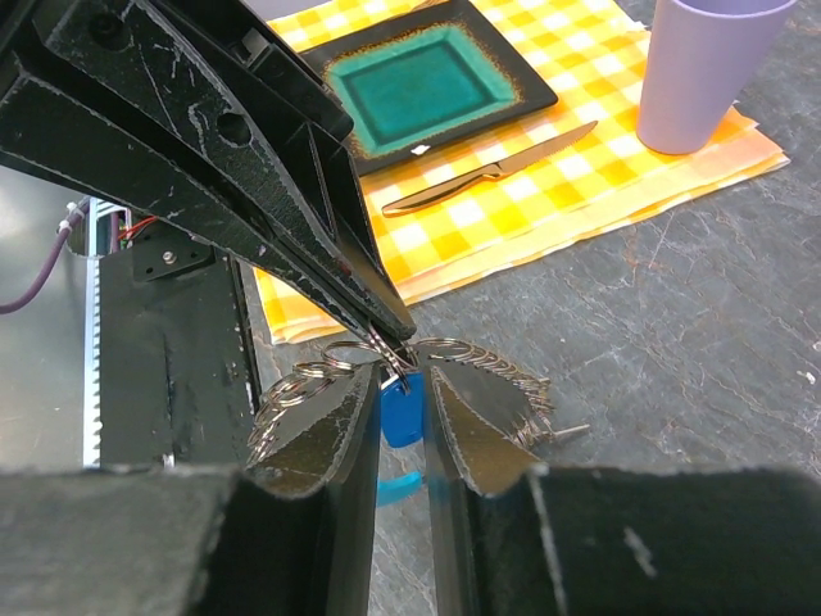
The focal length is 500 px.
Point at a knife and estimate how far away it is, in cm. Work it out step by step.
Location: (515, 163)
Edge pixels: (385, 215), (588, 133)
Span in pixels = √((588 - 385)² + (215 - 133)²) = 219 px
True span ≈ 19.8 cm
Distance = focal length · true span / span in pixels = 500 · 19.8 / 219 = 45.2 cm
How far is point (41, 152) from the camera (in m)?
0.119
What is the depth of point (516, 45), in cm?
52.7
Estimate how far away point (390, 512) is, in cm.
31.3
